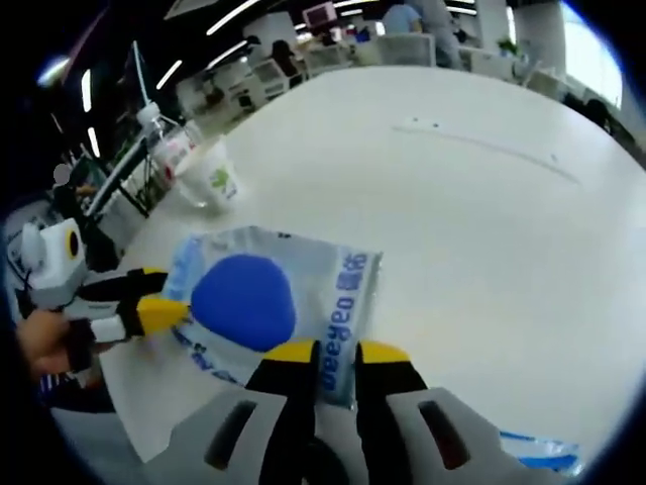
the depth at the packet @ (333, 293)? 5 in
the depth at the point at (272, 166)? 11 in
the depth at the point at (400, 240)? 6 in
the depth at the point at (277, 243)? 7 in
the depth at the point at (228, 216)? 9 in
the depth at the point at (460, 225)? 6 in
